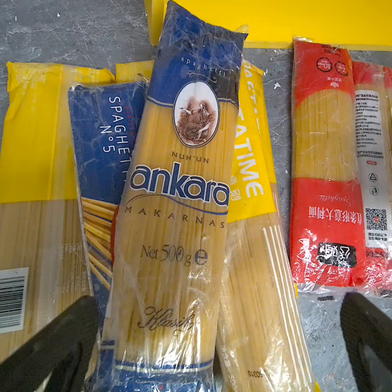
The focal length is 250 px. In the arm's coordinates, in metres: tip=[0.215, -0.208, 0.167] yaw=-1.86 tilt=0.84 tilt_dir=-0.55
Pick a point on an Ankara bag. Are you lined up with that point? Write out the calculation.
Ankara bag: pixel (176, 196)
Going straight down, the gripper lands at: (186, 293)
Error right in the picture: about -0.009 m
Error up in the picture: about 0.060 m
Picture right, in the arm's axes = (cos(yaw), sin(yaw)) = (cos(-1.86), sin(-1.86)) = (-0.285, -0.958)
Picture up, in the arm's axes = (-sin(yaw), cos(yaw)) = (0.958, -0.285)
Move = error right * picture right + error up * picture up = -0.009 * (-0.285, -0.958) + 0.060 * (0.958, -0.285) = (0.060, -0.008) m
New position = tip + move = (0.215, -0.208) + (0.060, -0.008) = (0.275, -0.216) m
Length of the move = sqrt(0.060^2 + (-0.008)^2) = 0.061 m
Lined up (within 0.02 m)? 0.061 >= 0.02, so no
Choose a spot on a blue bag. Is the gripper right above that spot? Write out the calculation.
Blue bag: pixel (102, 138)
Going straight down, the gripper lands at: (186, 293)
Error right in the picture: about -0.066 m
Error up in the picture: about 0.103 m
Picture right, in the arm's axes = (cos(yaw), sin(yaw)) = (cos(-1.86), sin(-1.86)) = (-0.285, -0.958)
Picture up, in the arm's axes = (-sin(yaw), cos(yaw)) = (0.958, -0.285)
Move = error right * picture right + error up * picture up = -0.066 * (-0.285, -0.958) + 0.103 * (0.958, -0.285) = (0.117, 0.034) m
New position = tip + move = (0.215, -0.208) + (0.117, 0.034) = (0.332, -0.174) m
Length of the move = sqrt(0.117^2 + 0.034^2) = 0.122 m
Lined up (within 0.02 m)? 0.122 >= 0.02, so no
